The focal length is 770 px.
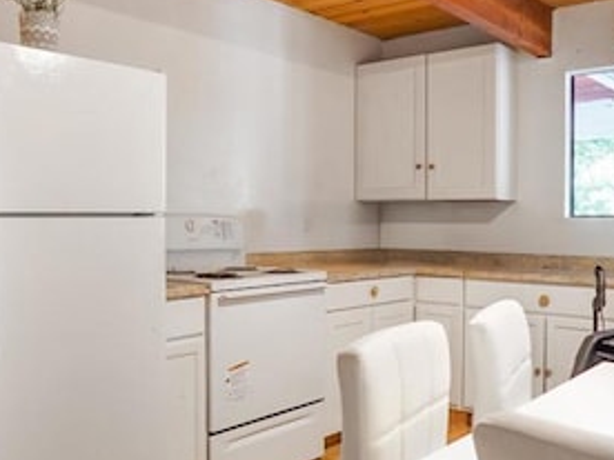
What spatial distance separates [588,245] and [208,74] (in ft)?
7.48

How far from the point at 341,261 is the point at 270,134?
948mm

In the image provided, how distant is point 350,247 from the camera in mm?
4917

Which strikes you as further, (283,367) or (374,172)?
(374,172)

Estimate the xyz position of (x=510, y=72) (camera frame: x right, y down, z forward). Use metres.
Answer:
(1.16, -0.89, 4.59)

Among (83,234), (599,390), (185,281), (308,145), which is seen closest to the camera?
(599,390)

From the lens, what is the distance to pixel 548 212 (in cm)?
453

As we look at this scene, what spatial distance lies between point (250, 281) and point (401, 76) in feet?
6.92

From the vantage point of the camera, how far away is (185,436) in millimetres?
2909

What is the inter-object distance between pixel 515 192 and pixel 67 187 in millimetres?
3031

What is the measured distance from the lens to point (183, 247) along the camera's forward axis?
12.1ft

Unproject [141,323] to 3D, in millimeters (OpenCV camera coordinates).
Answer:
(-558, 316, 2561)

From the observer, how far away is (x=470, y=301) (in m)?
4.13

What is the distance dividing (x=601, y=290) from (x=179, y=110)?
212 centimetres

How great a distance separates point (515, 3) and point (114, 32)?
79.8 inches

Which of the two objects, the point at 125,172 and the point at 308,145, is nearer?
the point at 125,172

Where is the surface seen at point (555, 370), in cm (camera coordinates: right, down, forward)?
(123, 70, 386)

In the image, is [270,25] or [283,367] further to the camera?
[270,25]

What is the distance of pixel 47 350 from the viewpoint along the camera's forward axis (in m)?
2.25

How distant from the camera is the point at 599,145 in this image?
4.46m

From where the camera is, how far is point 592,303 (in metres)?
3.70

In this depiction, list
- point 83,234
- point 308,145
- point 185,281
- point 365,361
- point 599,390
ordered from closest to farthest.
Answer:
1. point 365,361
2. point 599,390
3. point 83,234
4. point 185,281
5. point 308,145

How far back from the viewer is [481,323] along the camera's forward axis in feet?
6.31
